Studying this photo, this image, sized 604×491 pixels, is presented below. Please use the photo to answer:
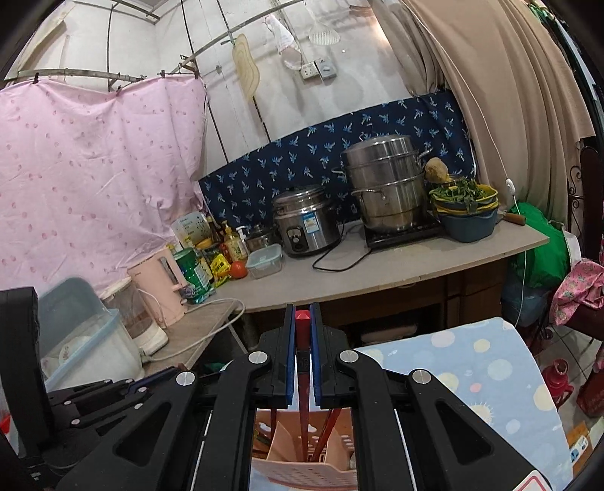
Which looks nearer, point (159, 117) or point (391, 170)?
point (391, 170)

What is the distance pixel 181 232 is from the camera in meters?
1.064

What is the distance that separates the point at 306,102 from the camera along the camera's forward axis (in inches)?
40.85

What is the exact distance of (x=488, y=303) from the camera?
665mm

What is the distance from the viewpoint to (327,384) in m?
0.068

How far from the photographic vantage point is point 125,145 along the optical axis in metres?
0.738

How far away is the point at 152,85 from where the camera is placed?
0.773 metres

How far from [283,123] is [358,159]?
24.31 inches

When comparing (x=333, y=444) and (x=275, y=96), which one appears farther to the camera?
(x=275, y=96)

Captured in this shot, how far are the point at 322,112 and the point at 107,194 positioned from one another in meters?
1.065

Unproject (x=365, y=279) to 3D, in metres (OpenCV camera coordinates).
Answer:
(0.175, 0.072, 0.638)

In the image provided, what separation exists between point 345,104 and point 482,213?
859mm

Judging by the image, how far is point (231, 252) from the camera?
1088mm

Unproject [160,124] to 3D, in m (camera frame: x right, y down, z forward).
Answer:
(-0.712, -0.645, 0.869)

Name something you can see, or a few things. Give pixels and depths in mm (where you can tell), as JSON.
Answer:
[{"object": "pink basket", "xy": [306, 465]}, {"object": "red chopstick", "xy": [302, 321], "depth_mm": 107}]

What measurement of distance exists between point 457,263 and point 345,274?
13.34 inches

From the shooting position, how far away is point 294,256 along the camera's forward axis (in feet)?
3.287

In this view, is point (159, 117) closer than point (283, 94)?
Yes
